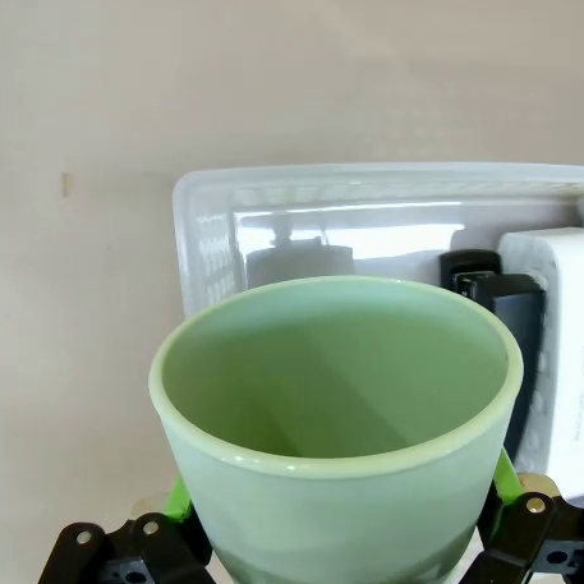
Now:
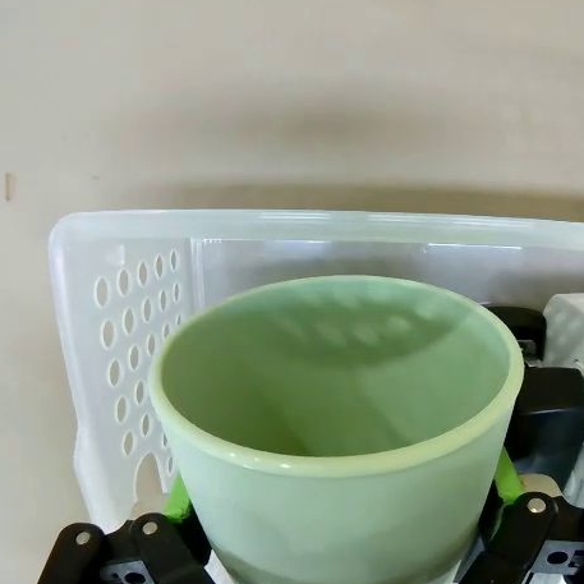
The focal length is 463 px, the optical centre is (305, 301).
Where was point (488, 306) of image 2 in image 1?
[454, 250]
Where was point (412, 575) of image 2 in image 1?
on the gripper
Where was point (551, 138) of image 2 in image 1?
[486, 127]
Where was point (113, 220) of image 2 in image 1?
[220, 175]
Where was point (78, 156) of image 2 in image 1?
[132, 156]
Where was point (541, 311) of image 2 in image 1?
[495, 249]
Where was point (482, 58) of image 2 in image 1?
[433, 74]
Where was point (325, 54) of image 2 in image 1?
[323, 77]
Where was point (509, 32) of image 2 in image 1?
[451, 55]
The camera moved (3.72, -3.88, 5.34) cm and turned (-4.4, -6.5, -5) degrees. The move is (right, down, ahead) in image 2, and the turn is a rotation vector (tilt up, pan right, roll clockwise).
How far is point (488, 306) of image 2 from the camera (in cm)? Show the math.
Match in image 1: (454, 250)
Lens distortion: too large to triangulate
Depth ≈ 17.4 cm
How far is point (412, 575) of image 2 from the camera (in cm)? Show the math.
Match in image 1: it moves with the camera, so can't triangulate
Depth ≈ 8.5 cm
